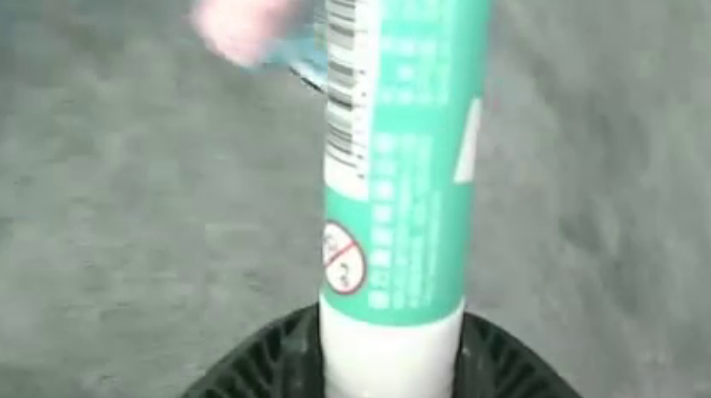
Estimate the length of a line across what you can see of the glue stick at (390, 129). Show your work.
Real size ≈ 2.0 cm
Edge pixels: (326, 124), (477, 138)
Size in pixels = √((477 − 326)² + (138 − 124)²) = 152 px
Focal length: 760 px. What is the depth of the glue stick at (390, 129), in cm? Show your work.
Distance = focal length × real size ÷ size in pixels = 760 × 2.0 ÷ 152 = 10.0 cm
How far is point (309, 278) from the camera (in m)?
0.236
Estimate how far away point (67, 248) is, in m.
0.227
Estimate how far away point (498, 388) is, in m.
0.110
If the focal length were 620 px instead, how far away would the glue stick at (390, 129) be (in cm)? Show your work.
Distance = focal length × real size ÷ size in pixels = 620 × 2.0 ÷ 152 = 8.2 cm
